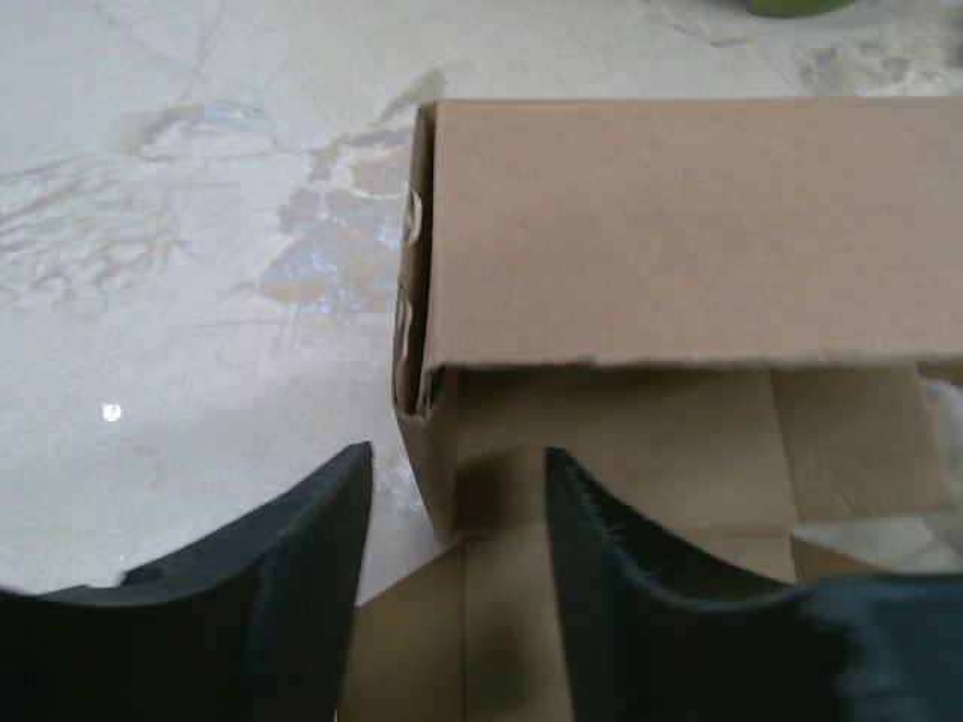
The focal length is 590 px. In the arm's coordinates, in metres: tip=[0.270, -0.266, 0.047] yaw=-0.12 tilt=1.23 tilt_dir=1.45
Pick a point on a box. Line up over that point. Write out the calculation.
Box: pixel (697, 294)
Spot straight below the gripper: (458, 462)
Gap right in the picture ≈ 0.036 m
Gap up in the picture ≈ 0.005 m
Picture right, in the arm's axes = (cos(yaw), sin(yaw)) = (cos(-0.12), sin(-0.12)) = (0.993, -0.120)
Picture up, in the arm's axes = (-sin(yaw), cos(yaw)) = (0.120, 0.993)
Move = gap right × picture right + gap up × picture up = 0.036 × (0.993, -0.120) + 0.005 × (0.120, 0.993) = (0.036, 0.001) m
Goal = tip + move = (0.270, -0.266) + (0.036, 0.001) = (0.306, -0.265) m
Distance to move = √(0.036² + 0.001²) = 0.036 m
Lined up before moving (within 0.02 m)? 0.036 ≥ 0.02, so no
